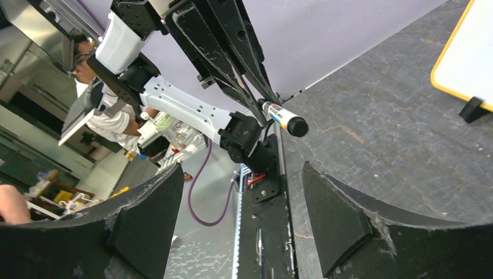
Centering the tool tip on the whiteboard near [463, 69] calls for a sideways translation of 32.9 cm right.
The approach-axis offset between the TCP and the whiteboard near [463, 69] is 23.8 cm.
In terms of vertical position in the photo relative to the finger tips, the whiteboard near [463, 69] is further up.
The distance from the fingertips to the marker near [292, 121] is 4.2 cm.
